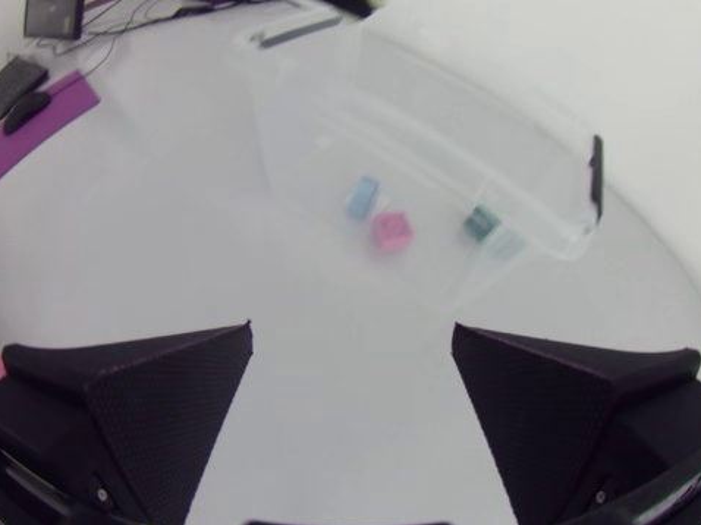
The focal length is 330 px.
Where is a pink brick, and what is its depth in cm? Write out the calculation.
Location: (390, 222)
Edges: (373, 233), (411, 229)
Span in the image = sqrt((411 - 373)^2 + (233 - 229)^2) = 38 px
Real span: about 3.9 cm
Depth = focal length * real span / span in the image = 330 * 3.9 / 38 = 33.9 cm
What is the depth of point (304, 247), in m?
0.33
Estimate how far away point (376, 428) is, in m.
0.24
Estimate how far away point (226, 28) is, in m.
0.59
